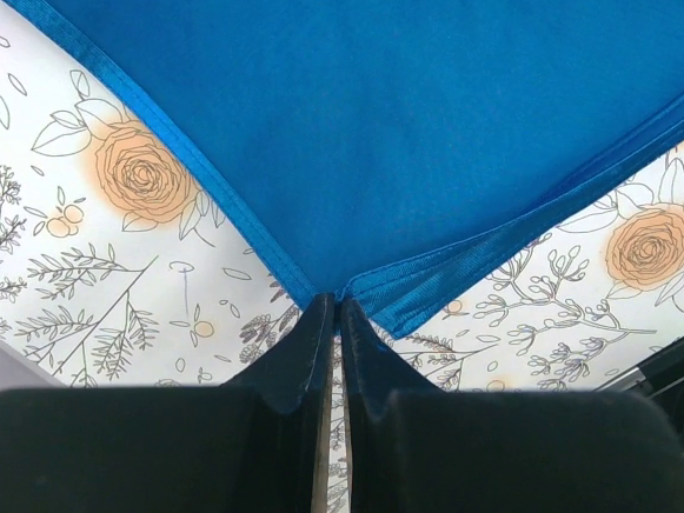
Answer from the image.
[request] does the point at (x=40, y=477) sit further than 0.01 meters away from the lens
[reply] yes
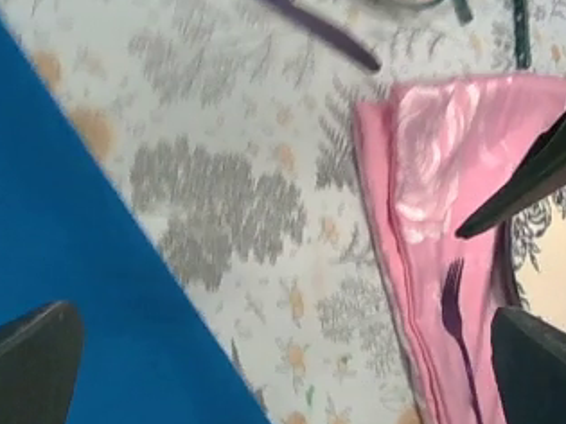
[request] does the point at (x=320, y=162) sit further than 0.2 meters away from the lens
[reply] yes
